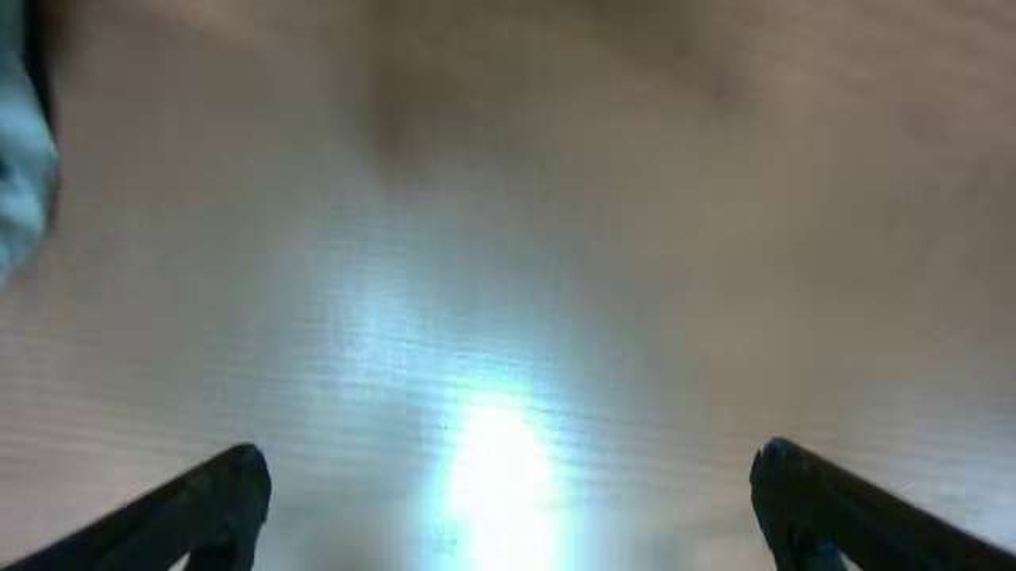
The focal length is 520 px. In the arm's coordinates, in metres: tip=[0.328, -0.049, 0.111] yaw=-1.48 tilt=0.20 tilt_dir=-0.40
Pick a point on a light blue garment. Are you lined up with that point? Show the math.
Light blue garment: pixel (26, 141)
Going straight down, the gripper lands at: (481, 286)
Gap right in the picture: about -0.154 m
Gap up in the picture: about 0.055 m
Picture right, in the arm's axes = (cos(yaw), sin(yaw)) = (cos(-1.48), sin(-1.48)) = (0.091, -0.996)
Picture up, in the arm's axes = (-sin(yaw), cos(yaw)) = (0.996, 0.091)
Move = gap right * picture right + gap up * picture up = -0.154 * (0.091, -0.996) + 0.055 * (0.996, 0.091) = (0.041, 0.158) m
Target = tip + move = (0.328, -0.049) + (0.041, 0.158) = (0.369, 0.109) m
Length of the move = sqrt(0.041^2 + 0.158^2) = 0.163 m
Lined up (within 0.02 m)? 0.163 >= 0.02, so no
